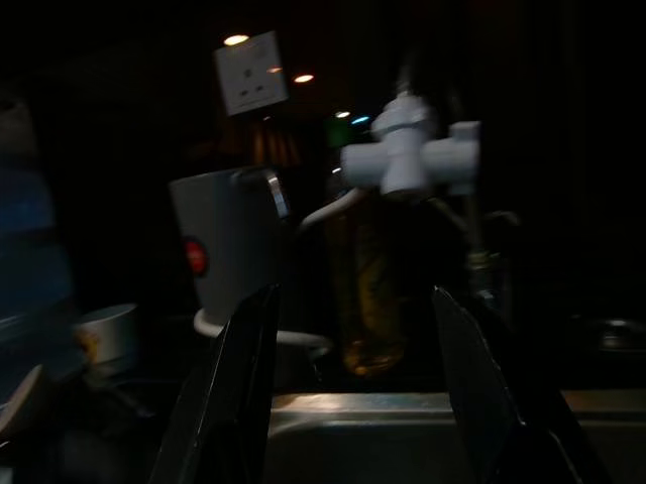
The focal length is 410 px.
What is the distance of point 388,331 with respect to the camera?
1.432 ft

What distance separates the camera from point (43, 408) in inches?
17.35

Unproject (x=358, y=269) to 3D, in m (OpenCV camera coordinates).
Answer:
(0.038, 0.038, 0.414)

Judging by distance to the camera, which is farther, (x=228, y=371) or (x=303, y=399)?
(x=303, y=399)

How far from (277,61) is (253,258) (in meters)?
0.250

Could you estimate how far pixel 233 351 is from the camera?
0.075 m

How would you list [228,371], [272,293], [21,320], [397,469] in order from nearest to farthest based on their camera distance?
[228,371]
[272,293]
[397,469]
[21,320]

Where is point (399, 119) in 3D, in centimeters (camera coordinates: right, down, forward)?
(4.9, -7.2, 25.9)

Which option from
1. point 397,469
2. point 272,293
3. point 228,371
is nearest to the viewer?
point 228,371

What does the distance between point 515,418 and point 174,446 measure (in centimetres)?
5.4

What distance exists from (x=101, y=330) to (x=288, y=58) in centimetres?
43.5

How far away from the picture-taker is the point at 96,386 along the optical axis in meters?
0.530

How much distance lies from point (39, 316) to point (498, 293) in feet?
1.835

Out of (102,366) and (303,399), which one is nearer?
(303,399)

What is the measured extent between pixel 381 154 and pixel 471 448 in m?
0.207

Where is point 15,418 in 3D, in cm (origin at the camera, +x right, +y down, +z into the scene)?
(-30.9, 19.1, 41.0)

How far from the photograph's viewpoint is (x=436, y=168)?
0.255 meters

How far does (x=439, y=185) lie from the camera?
26.1 cm

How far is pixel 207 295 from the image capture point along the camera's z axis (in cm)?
44.0

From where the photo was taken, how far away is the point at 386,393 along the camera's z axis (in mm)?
418

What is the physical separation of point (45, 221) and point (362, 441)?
527mm

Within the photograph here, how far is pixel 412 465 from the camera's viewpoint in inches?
15.13
